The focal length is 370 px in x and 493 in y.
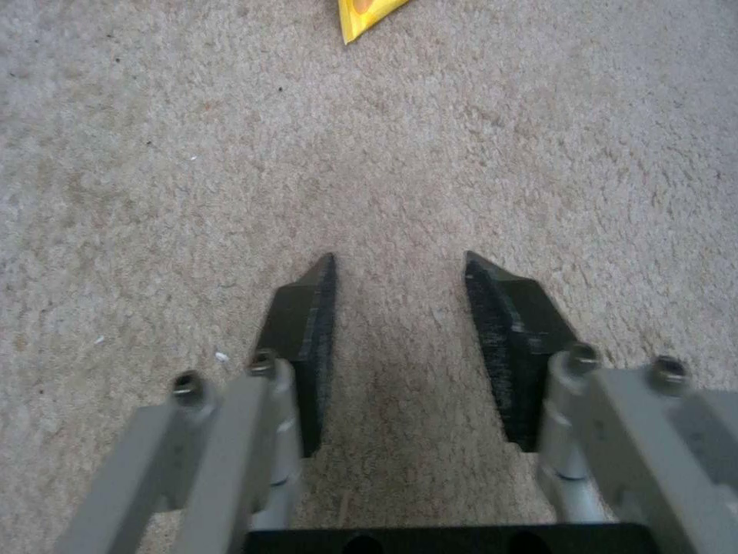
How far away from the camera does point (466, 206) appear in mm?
166

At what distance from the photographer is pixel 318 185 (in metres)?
0.167

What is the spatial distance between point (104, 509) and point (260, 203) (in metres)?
0.118

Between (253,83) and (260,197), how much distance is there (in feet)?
0.146

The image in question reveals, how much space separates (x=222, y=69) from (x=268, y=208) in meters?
0.059

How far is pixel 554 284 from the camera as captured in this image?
159mm

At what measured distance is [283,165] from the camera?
170 millimetres

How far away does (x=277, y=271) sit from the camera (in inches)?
6.22

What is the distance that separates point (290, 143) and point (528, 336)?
12.4 cm

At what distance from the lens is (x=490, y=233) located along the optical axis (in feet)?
0.538

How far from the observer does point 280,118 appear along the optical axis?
0.175 metres

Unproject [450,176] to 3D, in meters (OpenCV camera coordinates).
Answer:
(0.036, -0.034, 0.169)

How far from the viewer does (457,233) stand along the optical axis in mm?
162

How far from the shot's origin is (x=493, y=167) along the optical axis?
6.75 inches

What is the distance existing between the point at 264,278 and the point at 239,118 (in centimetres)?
6.1

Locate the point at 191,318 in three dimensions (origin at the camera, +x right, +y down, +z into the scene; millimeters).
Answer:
(-70, 12, 146)

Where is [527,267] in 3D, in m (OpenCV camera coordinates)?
(0.067, -0.003, 0.161)

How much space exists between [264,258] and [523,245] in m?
0.112
